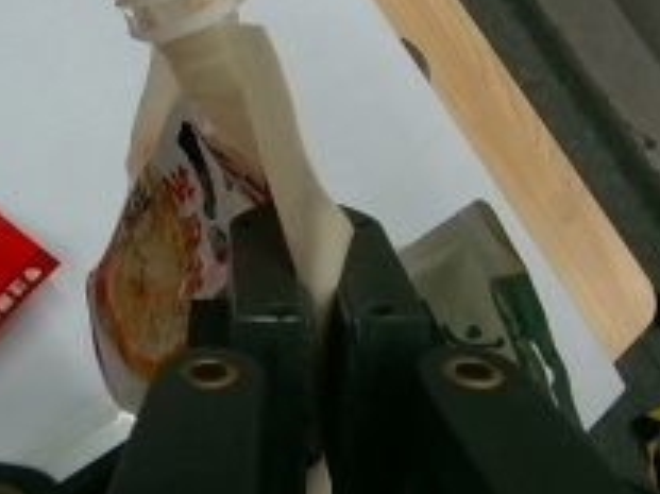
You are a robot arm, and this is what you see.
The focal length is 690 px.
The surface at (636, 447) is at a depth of 1.3 meters.
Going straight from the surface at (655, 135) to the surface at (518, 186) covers 1.1 meters.
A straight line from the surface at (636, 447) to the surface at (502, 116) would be 1.0 meters long.
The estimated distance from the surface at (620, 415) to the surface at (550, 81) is 0.6 meters.
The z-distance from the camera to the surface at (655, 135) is 1.5 meters.
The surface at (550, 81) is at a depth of 1.4 meters.
